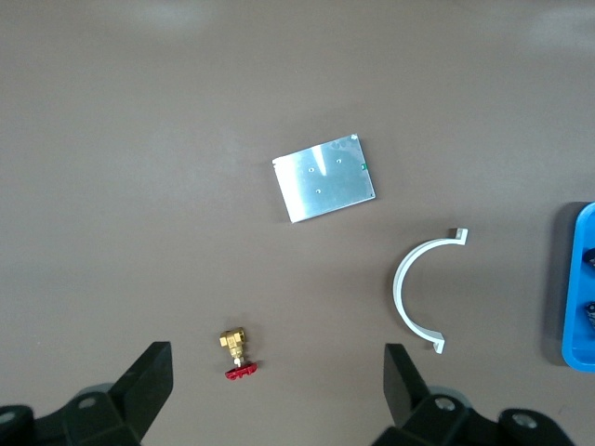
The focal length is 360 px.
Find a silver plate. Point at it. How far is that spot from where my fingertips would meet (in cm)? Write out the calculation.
Where the fingertips would meet: at (277, 363), depth ≈ 16.4 cm
Silver plate: at (323, 178), depth ≈ 53.1 cm
Ahead = object depth − fingertip depth = 53.1 − 16.4 = 36.7 cm
Right of the fingertips ≈ 4.4 cm
Down from the fingertips ≈ -13.3 cm
Distance = √(ahead² + right² + down²) = √(36.7² + 4.4² + (-13.3)²) = 39.3 cm
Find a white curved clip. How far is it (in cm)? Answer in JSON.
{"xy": [432, 336], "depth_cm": 55.8}
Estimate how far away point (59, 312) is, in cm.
60.6
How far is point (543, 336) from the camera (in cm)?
57.6
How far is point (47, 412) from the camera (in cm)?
62.2
